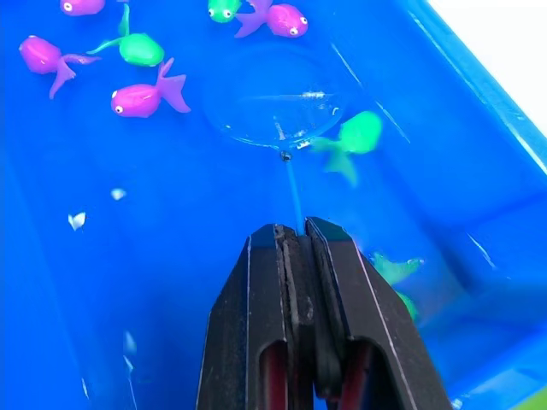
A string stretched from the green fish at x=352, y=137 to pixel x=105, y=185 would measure 12.4cm.
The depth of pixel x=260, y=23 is 19.1cm.
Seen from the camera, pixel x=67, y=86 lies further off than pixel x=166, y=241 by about 2.8cm.
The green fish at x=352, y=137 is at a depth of 16.5cm.
